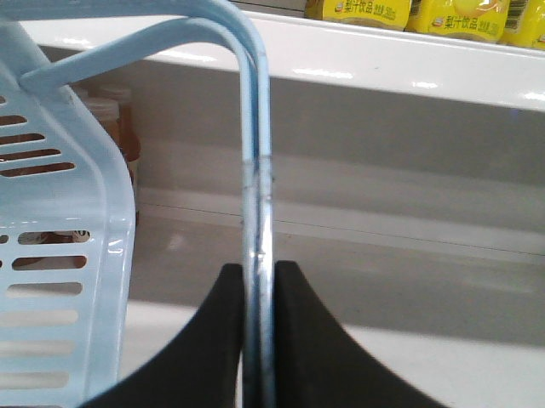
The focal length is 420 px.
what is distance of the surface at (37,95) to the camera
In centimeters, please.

Approximately 18.3 centimeters.

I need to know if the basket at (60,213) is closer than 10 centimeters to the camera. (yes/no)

No.

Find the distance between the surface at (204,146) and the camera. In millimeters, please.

Approximately 541 millimeters.

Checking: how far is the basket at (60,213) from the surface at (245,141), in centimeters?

Approximately 16.0 centimeters.

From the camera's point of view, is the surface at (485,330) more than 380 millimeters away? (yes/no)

Yes.

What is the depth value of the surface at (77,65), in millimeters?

Approximately 165 millimeters.

